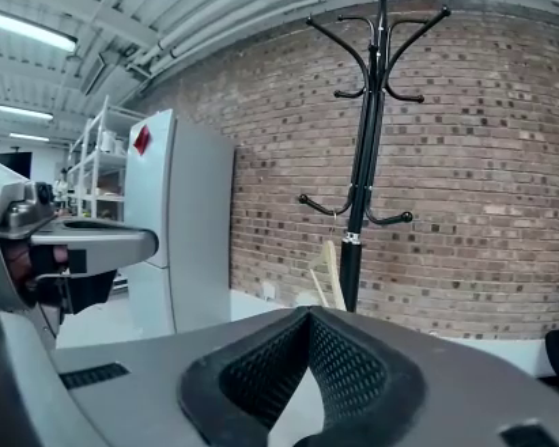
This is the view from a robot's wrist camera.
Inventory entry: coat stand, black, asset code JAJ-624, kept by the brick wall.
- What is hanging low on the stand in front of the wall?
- A light-coloured hanger
- Find the distance between the rack @ x=365, y=156 and the camera. Report lengths in cm.
- about 41.9 centimetres
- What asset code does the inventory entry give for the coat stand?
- The asset code for the coat stand is JAJ-624.
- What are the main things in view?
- Coat stand, hanger, fridge, shelves, brick wall, ceiling lights, gripper
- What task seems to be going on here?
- Unclear; perhaps handling a hanger at a coat stand
